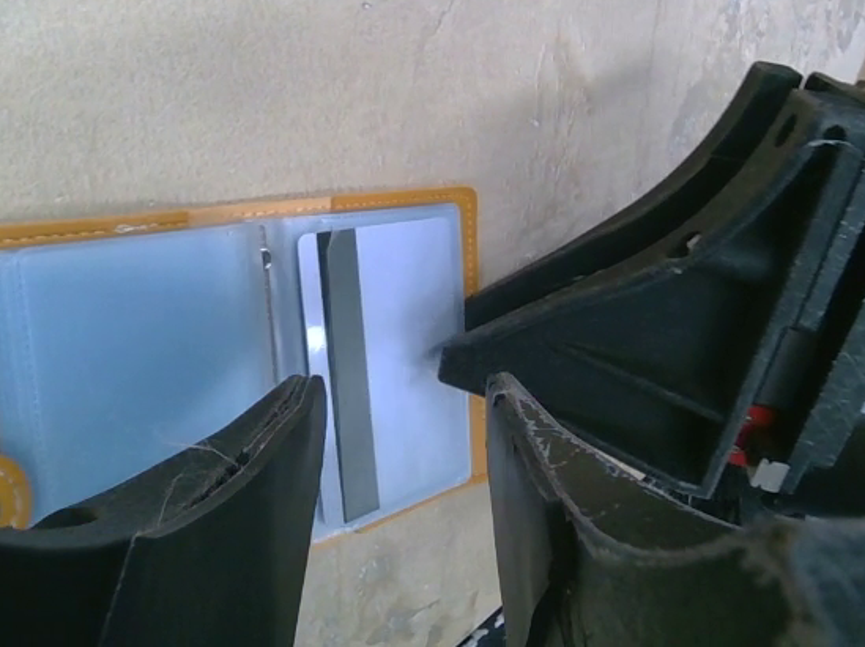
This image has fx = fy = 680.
The range from the camera to the card holder at (106, 331) is 5.9 in.
The card holder at (106, 331) is positioned to the gripper's left.
